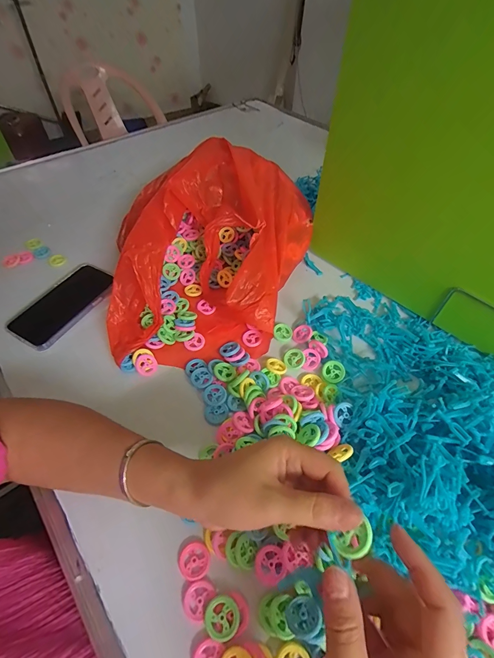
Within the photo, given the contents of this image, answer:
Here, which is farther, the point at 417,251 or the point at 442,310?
the point at 417,251

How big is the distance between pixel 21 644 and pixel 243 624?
0.173 m

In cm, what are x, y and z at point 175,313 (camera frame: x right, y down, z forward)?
(-11.0, -2.3, 48.3)

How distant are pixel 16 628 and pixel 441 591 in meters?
0.311

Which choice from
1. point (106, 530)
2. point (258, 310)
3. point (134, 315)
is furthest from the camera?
point (134, 315)

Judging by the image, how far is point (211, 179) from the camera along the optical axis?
0.556 meters

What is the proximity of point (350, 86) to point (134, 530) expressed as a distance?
1.874ft

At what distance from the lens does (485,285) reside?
0.531 m

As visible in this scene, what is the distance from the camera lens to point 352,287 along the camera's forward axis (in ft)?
1.750

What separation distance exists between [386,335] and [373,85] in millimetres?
330

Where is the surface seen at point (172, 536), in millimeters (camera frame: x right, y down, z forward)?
(-77, 213, 326)

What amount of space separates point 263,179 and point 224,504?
0.484 metres

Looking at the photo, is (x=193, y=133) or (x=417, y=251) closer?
(x=417, y=251)

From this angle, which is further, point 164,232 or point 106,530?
point 164,232

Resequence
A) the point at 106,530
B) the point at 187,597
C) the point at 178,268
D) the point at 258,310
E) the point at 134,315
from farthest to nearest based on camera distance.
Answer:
the point at 178,268
the point at 134,315
the point at 258,310
the point at 106,530
the point at 187,597

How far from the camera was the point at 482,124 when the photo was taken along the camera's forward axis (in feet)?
1.407

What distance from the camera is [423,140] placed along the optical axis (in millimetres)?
455

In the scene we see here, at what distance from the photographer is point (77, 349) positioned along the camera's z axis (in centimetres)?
46.8

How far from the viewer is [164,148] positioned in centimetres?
96.5

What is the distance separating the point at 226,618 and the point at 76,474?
0.604 feet

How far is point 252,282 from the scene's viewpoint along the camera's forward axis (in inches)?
17.09

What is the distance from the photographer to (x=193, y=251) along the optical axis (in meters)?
0.559

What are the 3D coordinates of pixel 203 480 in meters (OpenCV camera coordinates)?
(-0.033, 0.115, 0.239)
